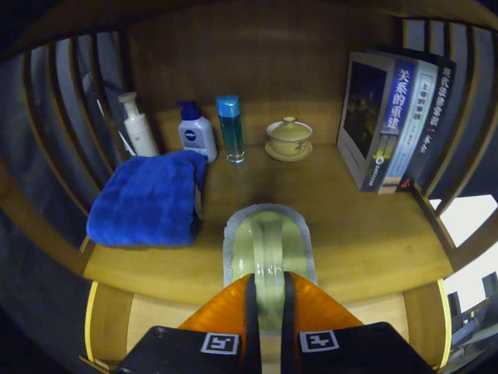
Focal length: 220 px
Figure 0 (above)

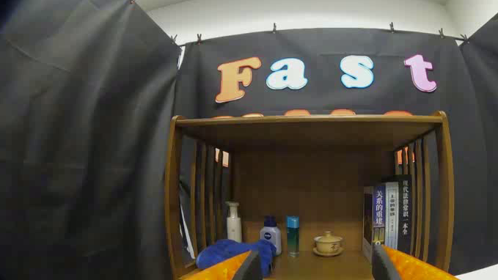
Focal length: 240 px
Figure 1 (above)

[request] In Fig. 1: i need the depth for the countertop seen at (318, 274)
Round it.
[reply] The estimated depth of the countertop seen at (318, 274) from the camera is 18 in.
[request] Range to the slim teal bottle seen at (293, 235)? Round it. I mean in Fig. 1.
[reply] The distance from the camera to the slim teal bottle seen at (293, 235) comes out to 25 in.
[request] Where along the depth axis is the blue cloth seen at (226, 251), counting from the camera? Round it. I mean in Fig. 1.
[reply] The blue cloth seen at (226, 251) lies at roughly 20 in from the camera.
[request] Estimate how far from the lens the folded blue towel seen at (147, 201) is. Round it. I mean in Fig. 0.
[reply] Along the camera's viewing axis, the folded blue towel seen at (147, 201) is 10 in out.
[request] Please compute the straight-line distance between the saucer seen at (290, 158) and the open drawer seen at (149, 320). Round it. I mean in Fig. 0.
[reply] Measured point to point, the saucer seen at (290, 158) and the open drawer seen at (149, 320) are 16 in apart.
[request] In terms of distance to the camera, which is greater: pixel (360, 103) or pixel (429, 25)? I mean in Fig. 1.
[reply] Between pixel (360, 103) and pixel (429, 25), the more distant from the lens is pixel (429, 25).
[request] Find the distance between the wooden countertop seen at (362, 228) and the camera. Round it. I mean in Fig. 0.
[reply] The wooden countertop seen at (362, 228) is at a depth of 10 in.
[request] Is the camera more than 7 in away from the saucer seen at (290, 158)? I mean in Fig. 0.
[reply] Yep.
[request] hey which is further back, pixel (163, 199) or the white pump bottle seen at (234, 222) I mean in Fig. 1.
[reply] Between pixel (163, 199) and the white pump bottle seen at (234, 222), the object deeper in the scene is pixel (163, 199).
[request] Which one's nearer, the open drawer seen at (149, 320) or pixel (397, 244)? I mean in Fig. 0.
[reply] Of the two, the open drawer seen at (149, 320) and pixel (397, 244), the one nearest the camera is pixel (397, 244).
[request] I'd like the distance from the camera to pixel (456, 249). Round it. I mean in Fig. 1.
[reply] Measured from the camera, pixel (456, 249) is 30 in away.
